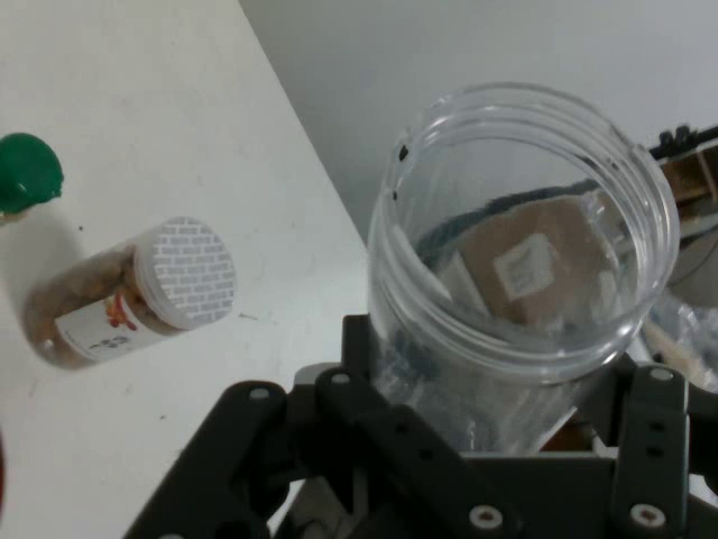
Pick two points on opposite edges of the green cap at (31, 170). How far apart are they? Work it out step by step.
Physical size ~ 3.6 cm
Opposite edges: (31, 135), (31, 207)
Size in the image = 207 - 135 = 72 px
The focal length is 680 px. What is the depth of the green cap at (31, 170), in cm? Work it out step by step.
Depth = focal length * physical size / size in the image = 680 * 3.6 / 72 = 34.0 cm
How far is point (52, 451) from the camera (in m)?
0.410
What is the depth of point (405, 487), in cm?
10.2
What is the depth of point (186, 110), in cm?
61.9
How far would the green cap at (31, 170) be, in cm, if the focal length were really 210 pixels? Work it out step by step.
Depth = focal length * physical size / size in the image = 210 * 3.6 / 72 = 10.5 cm
